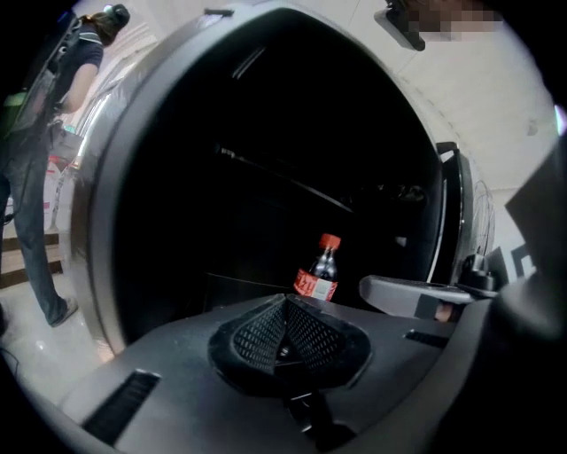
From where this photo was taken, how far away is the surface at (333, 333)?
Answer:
It's about 7.1 cm away.
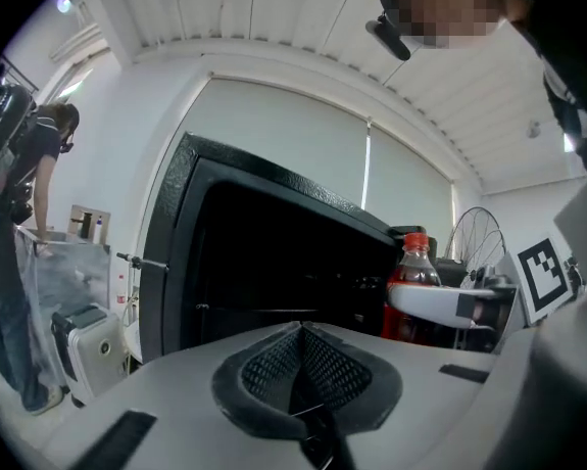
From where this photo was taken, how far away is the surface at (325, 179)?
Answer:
It's about 127.1 cm away.
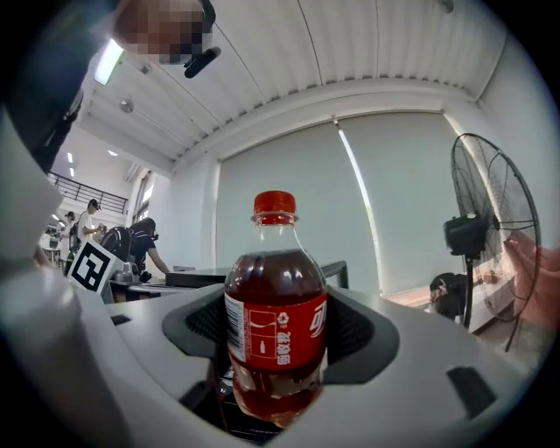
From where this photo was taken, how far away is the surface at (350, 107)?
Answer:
It's about 120.4 cm away.
